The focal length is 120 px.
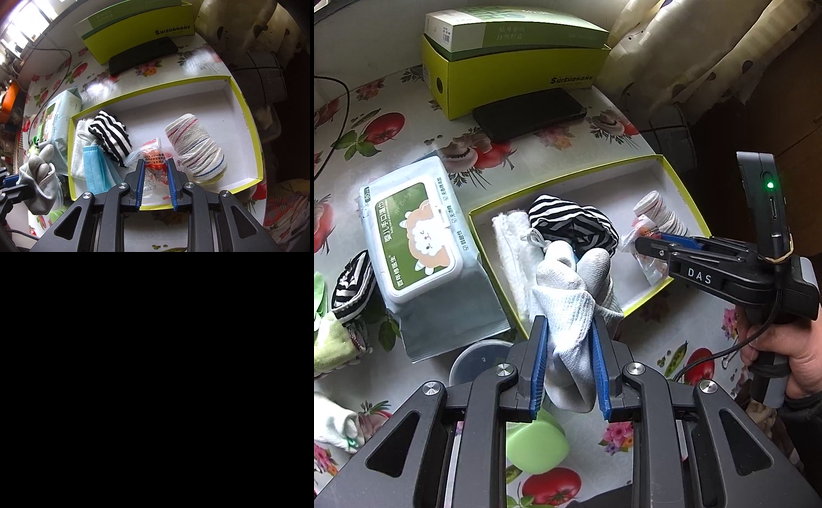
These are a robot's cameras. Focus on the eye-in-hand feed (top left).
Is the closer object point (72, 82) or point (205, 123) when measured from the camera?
point (205, 123)

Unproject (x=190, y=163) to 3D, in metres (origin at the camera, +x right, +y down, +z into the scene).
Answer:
(0.035, 0.032, 0.110)

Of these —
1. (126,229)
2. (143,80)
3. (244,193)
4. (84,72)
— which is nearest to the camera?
(244,193)

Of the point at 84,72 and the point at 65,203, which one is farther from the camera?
the point at 84,72

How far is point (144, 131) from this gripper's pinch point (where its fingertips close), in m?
0.063

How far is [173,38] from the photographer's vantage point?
240 mm

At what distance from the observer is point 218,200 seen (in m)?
0.062

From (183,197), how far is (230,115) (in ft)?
0.467

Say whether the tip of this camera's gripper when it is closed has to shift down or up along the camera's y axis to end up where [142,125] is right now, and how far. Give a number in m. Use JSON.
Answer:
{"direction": "up", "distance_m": 0.047}

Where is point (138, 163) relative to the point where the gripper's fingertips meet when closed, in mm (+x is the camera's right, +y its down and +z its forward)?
(-16, -6, -19)

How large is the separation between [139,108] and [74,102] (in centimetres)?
14.8

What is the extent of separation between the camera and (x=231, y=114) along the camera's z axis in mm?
151

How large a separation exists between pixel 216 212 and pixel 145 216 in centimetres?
12.2

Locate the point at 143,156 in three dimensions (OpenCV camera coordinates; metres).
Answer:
(-0.012, 0.026, 0.120)

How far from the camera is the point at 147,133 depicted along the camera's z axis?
0.572 ft

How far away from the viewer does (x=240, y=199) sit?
0.388 feet

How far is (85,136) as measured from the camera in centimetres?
16.1

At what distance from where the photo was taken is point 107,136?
145 millimetres

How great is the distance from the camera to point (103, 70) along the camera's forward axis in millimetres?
256

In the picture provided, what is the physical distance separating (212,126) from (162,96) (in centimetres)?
8.6

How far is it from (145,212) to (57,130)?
0.642 feet

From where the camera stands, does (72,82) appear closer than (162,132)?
No

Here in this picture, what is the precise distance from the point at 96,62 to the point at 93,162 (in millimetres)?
298

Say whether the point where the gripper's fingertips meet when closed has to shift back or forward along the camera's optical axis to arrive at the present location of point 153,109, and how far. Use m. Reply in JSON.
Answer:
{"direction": "forward", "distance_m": 0.054}

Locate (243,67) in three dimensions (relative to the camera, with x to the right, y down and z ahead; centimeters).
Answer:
(33.9, -24.5, 31.3)

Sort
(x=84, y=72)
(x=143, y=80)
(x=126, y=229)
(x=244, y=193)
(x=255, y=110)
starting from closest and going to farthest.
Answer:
(x=244, y=193) → (x=126, y=229) → (x=143, y=80) → (x=84, y=72) → (x=255, y=110)

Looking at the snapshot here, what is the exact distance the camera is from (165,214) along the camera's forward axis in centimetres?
13.9
